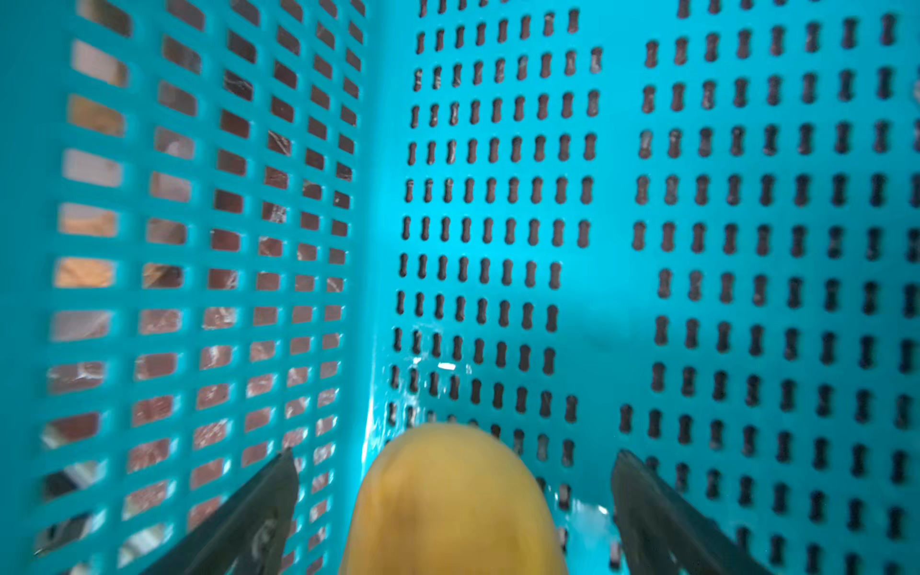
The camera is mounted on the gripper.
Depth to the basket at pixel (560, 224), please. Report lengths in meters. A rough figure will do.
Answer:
Approximately 0.12 m.
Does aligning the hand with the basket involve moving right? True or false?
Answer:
True.
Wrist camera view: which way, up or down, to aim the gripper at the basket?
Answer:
Go up to aim at the basket.
